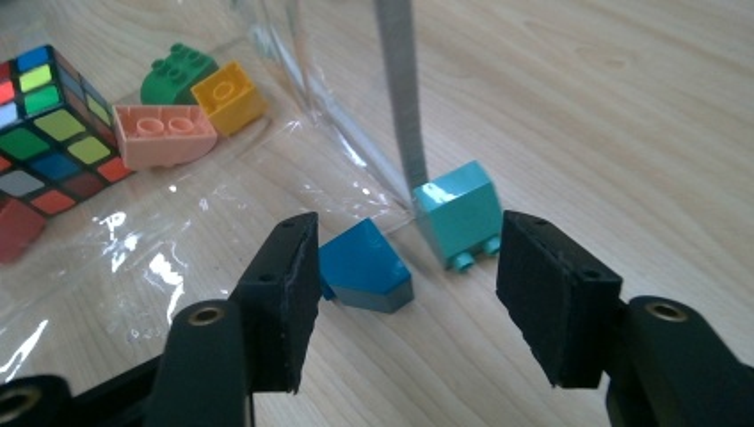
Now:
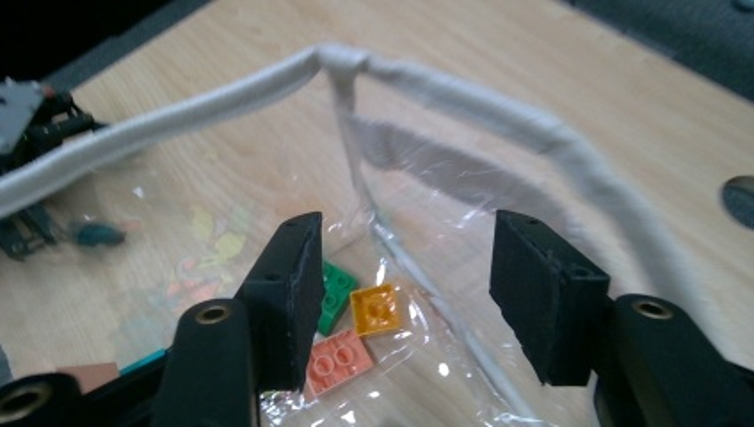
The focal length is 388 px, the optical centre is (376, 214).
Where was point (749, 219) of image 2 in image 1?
out of view
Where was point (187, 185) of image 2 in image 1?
[62, 16]
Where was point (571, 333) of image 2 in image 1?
on the gripper
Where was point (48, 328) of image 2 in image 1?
out of view
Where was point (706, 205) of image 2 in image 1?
out of view
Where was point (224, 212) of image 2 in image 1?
[96, 34]
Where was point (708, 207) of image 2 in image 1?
out of view
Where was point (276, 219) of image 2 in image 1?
[149, 35]
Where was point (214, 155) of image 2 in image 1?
out of view
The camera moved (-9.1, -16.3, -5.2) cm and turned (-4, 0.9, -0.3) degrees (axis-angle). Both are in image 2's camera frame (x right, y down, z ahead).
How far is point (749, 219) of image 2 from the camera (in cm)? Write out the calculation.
Same point in image 1: out of view, so can't triangulate
Estimated depth ≈ 29.7 cm
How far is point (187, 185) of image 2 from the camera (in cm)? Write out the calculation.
Same point in image 1: (62, 16)
Lens distortion: small
With the camera's turn undone = (62, 16) rotated by (4, -0.9, 0.3) degrees = (40, -24)
Parallax in y = -24 - 185 = -209 px
Pixels from centre = -24 - 214 = -238 px
Depth = (focal length * move down - pixels from centre * move ahead) / parallax = (388 * (-16.3) - (-238) * (-5.2)) / (-209) = (-6324.4 - 1237.6) / (-209) = -7562 / (-209) = 36.2 cm
